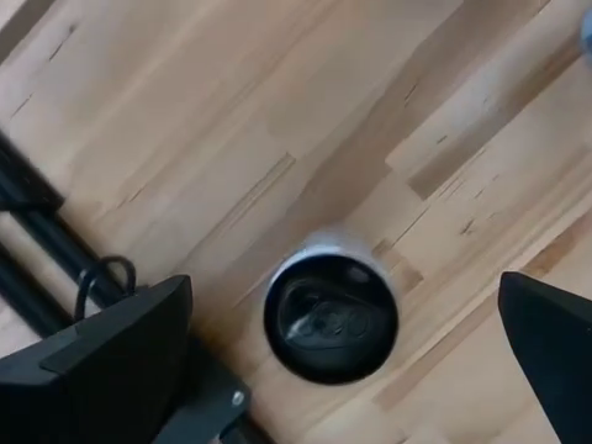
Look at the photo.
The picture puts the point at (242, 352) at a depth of 32.9 centimetres.
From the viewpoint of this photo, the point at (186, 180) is 32.4 centimetres away.
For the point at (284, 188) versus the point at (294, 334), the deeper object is the point at (284, 188).
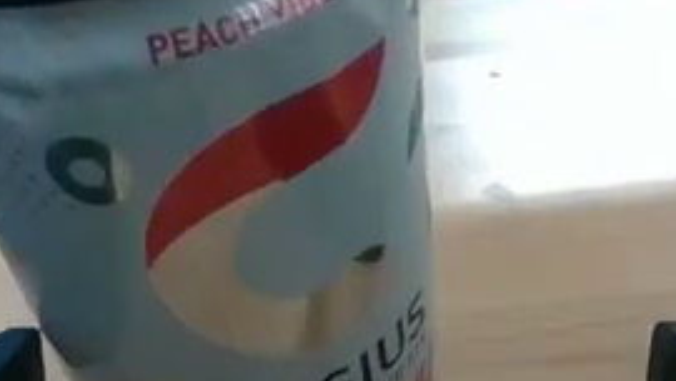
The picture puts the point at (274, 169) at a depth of 8.0 centimetres.
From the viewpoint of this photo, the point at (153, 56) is 7.0 centimetres away.
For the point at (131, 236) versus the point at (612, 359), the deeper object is the point at (612, 359).
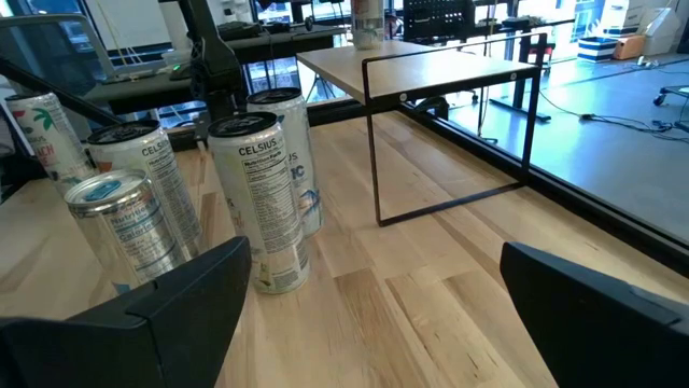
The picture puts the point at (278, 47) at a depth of 108.3 centimetres.
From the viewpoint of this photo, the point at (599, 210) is 35.8 centimetres away.
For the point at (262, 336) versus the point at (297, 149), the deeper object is the point at (297, 149).
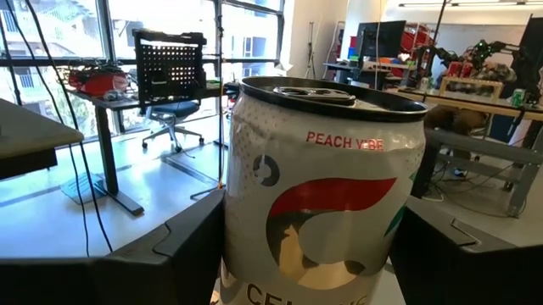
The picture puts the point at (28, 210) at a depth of 188.6 centimetres.
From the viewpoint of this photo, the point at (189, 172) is 258.7 centimetres away.
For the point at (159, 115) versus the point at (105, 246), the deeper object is the point at (159, 115).
